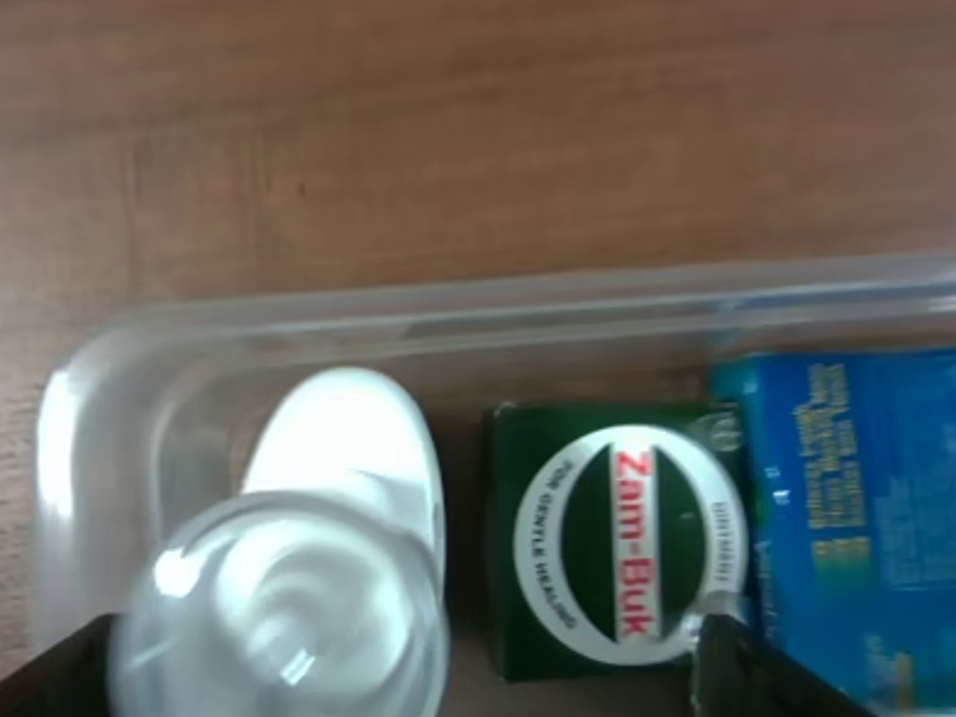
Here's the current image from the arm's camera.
[INFO] sideways offset of the dark blue lozenge box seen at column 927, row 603 from fingertips: 11.7 centimeters to the right
[INFO] end effector advance needed to reach the dark blue lozenge box: 6.9 centimeters
